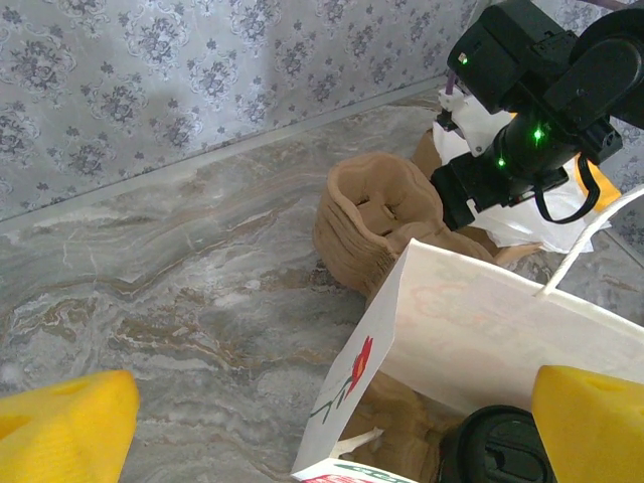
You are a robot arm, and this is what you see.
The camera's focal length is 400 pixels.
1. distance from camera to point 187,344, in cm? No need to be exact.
42
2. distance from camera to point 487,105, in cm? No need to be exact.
32
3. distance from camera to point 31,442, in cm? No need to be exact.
6
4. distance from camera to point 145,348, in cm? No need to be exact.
41
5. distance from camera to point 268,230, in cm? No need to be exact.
50
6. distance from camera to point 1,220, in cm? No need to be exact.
47
